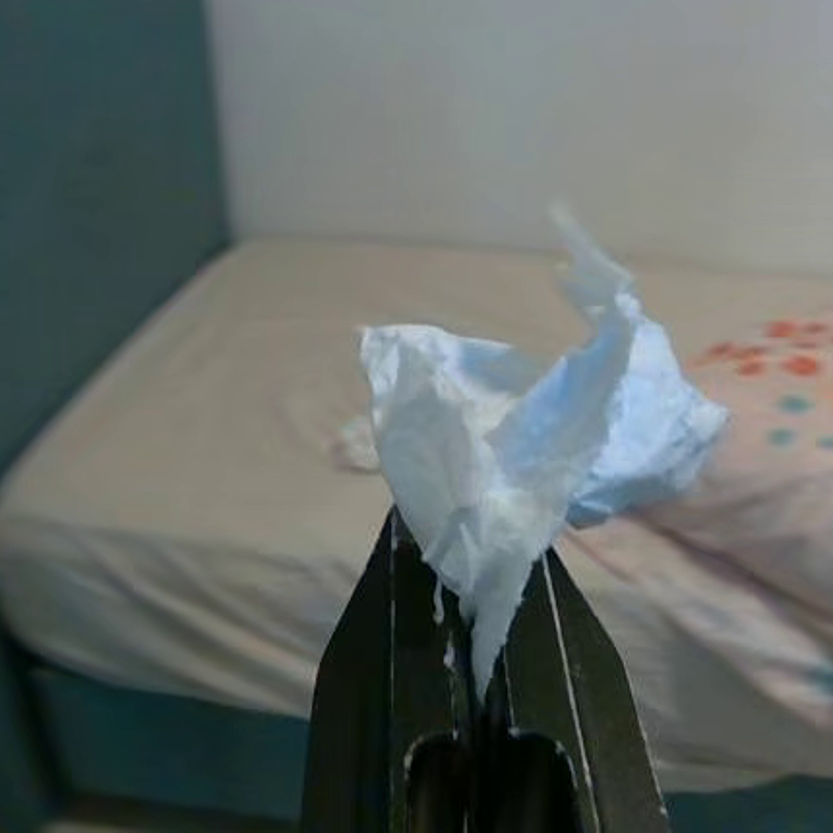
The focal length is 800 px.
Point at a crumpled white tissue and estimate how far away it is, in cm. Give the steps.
Position in the image: (527, 427)
Endpoints: (406, 522), (674, 359)
Apparent size = sqrt((674 - 406)^2 + (522 - 359)^2) = 314 px
True size: about 3.5 cm
Distance = focal length * true size / apparent size = 800 * 3.5 / 314 = 8.9 cm
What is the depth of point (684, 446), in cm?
8.8
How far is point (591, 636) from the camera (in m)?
0.074
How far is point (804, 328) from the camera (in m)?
0.838
